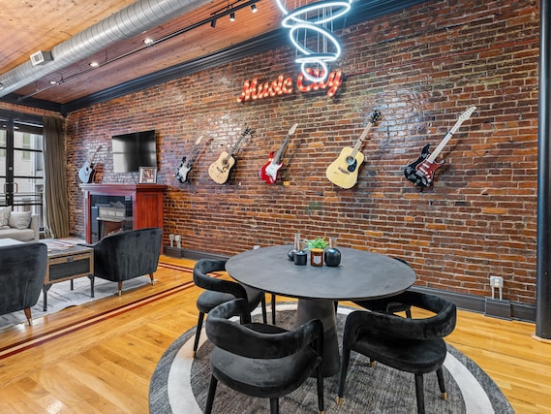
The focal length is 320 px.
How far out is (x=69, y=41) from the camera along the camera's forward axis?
4114 mm

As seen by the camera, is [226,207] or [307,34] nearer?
[307,34]

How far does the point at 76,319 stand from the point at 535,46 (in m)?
5.04

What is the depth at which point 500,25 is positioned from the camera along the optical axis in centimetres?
316

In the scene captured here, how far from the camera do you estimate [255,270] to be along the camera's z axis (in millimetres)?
2013

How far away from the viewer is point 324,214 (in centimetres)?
416

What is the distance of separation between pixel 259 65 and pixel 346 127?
1.69 metres

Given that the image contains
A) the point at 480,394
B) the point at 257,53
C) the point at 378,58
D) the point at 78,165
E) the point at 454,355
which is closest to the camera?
the point at 480,394

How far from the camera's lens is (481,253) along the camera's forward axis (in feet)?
10.8

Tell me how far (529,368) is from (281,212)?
2996 mm

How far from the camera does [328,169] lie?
4025 millimetres

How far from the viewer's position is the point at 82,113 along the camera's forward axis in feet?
24.2

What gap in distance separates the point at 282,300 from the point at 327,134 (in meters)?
2.13

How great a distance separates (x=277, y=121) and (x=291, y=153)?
1.74 feet

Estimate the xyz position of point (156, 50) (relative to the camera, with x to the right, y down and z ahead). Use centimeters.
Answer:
(-182, -238, 485)

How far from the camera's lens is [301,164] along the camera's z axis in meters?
4.32

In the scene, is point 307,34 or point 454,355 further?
point 307,34

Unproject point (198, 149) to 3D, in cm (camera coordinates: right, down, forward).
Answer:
(-129, -96, 536)

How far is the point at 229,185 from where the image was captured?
501 centimetres

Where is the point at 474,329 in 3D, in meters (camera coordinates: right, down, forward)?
(1.79, 1.10, 2.92)

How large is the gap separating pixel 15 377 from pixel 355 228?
3.42 m

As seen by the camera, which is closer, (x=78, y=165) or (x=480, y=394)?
(x=480, y=394)

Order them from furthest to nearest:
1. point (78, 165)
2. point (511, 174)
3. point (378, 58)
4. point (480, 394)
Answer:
point (78, 165) > point (378, 58) > point (511, 174) > point (480, 394)
